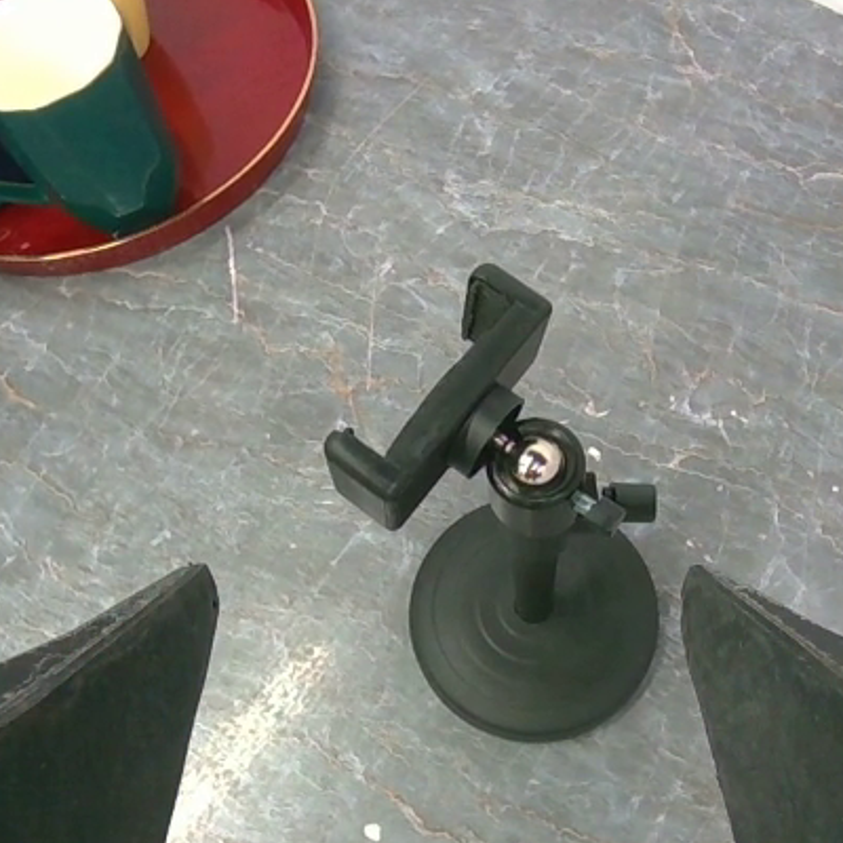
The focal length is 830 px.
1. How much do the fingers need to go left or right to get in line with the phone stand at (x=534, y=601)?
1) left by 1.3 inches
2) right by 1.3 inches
2)
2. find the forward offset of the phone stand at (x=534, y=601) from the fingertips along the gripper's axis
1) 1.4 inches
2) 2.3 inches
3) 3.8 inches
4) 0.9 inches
3)
